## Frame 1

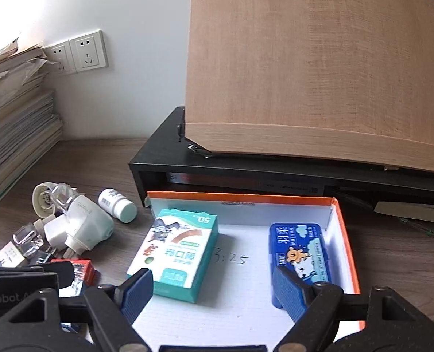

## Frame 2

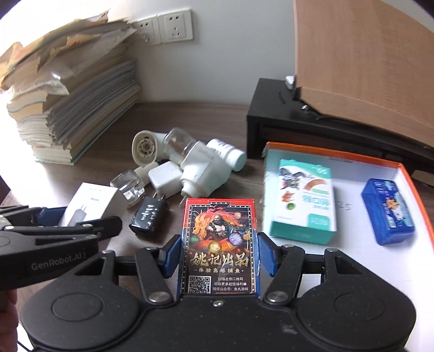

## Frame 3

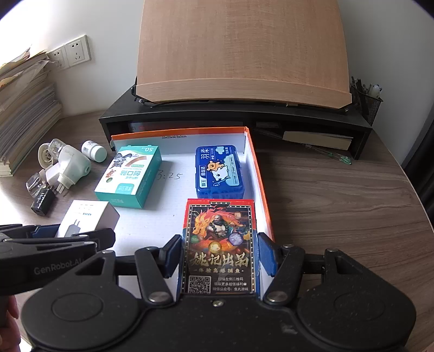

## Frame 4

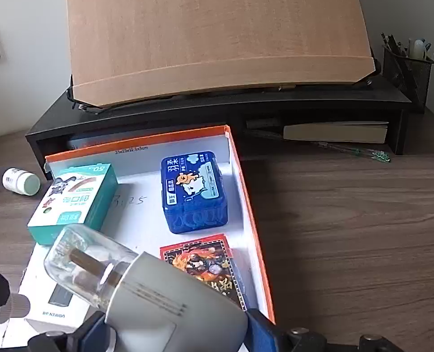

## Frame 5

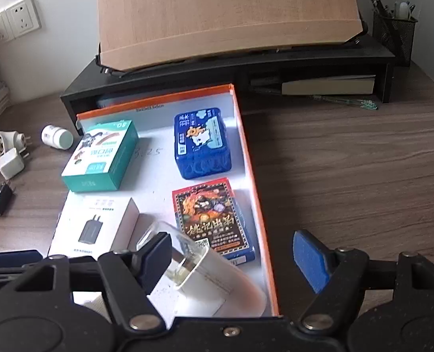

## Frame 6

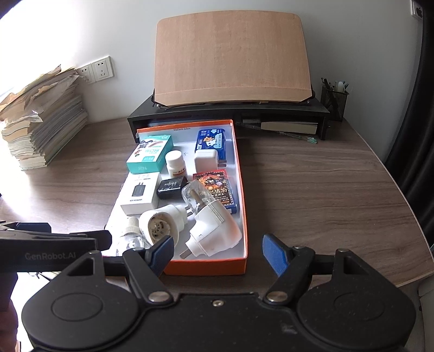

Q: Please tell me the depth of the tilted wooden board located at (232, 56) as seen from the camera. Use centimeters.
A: 41.3
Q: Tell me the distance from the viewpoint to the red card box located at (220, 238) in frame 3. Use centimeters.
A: 13.5
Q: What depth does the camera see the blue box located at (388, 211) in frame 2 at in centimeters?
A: 18.3
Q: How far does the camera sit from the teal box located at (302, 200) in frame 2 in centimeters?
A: 20.8
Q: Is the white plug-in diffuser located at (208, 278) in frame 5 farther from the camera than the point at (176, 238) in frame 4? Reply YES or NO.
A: NO
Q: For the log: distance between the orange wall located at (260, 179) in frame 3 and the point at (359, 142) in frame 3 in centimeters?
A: 24.1
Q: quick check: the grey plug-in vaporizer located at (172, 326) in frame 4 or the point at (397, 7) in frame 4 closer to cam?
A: grey plug-in vaporizer located at (172, 326) in frame 4
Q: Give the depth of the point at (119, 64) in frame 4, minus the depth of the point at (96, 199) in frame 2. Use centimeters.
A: 23.5
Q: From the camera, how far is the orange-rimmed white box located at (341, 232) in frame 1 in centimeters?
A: 25.7
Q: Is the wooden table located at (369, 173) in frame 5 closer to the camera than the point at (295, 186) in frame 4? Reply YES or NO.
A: YES
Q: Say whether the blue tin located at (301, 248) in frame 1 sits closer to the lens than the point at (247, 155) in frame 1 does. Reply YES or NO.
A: YES
